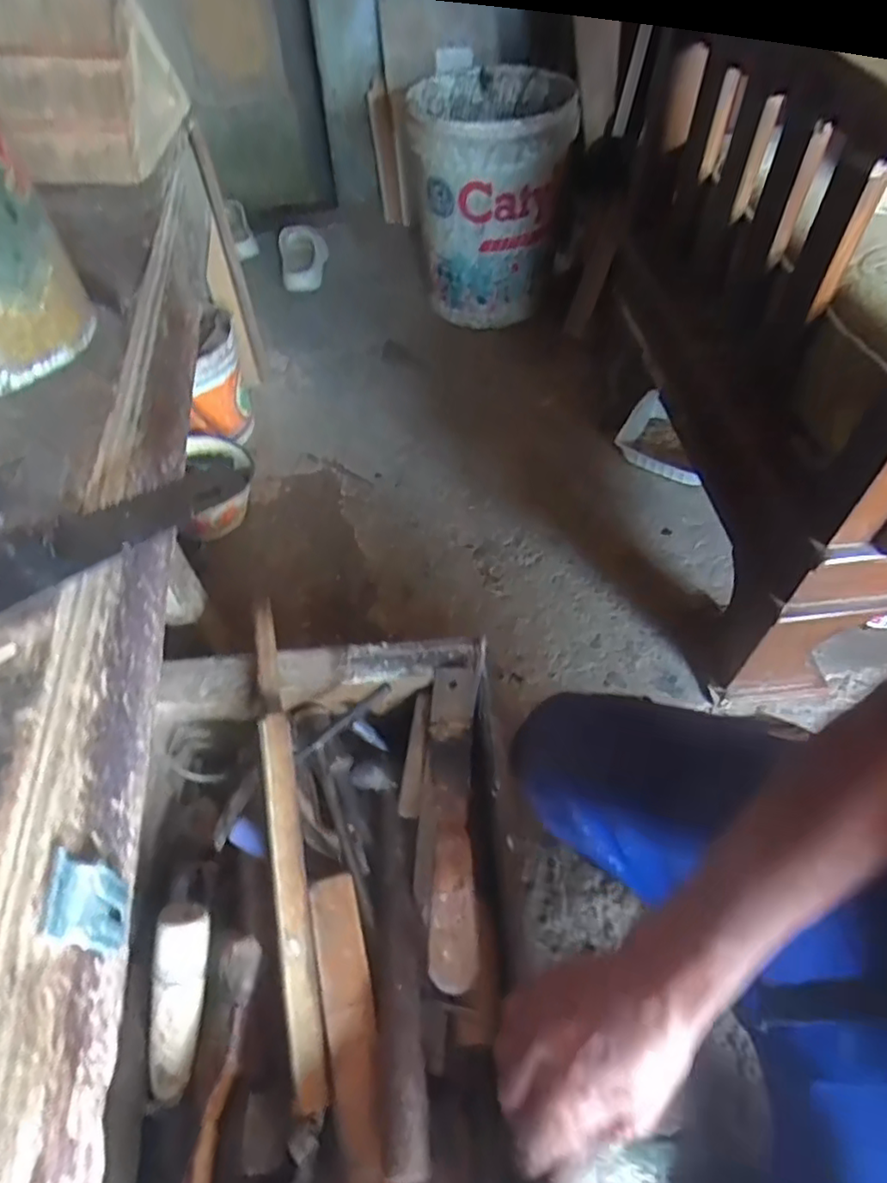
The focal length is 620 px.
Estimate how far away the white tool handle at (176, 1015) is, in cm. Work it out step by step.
Edges: (185, 901), (169, 1105)
True size ≈ 14.7 cm
Apparent size = sqrt((185 - 169)^2 + (1105 - 901)^2) = 205 px
Distance = focal length * true size / apparent size = 620 * 14.7 / 205 = 44.5 cm
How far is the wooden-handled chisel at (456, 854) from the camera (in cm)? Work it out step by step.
Edges: (454, 669), (452, 998)
True size ≈ 27.0 cm
Apparent size = sqrt((454 - 452)^2 + (998 - 669)^2) = 329 px
Distance = focal length * true size / apparent size = 620 * 27.0 / 329 = 50.9 cm
